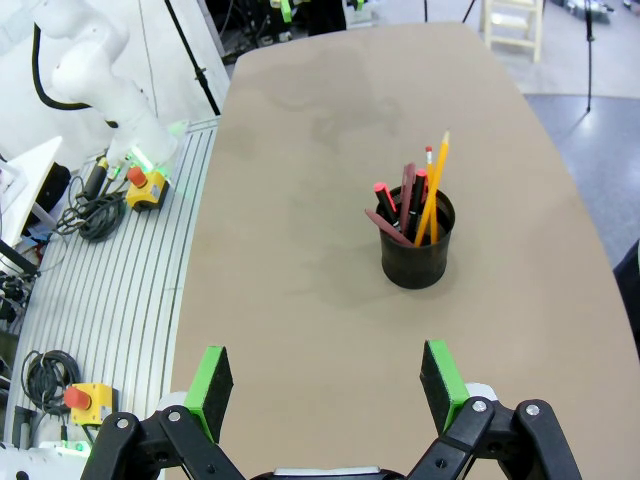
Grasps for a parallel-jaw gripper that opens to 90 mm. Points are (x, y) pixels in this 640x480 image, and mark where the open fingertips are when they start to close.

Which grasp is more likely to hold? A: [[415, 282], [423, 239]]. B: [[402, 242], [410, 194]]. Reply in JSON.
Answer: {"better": "A", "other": "finger_hits_object"}

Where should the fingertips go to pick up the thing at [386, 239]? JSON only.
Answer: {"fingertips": [[378, 246], [405, 232]]}

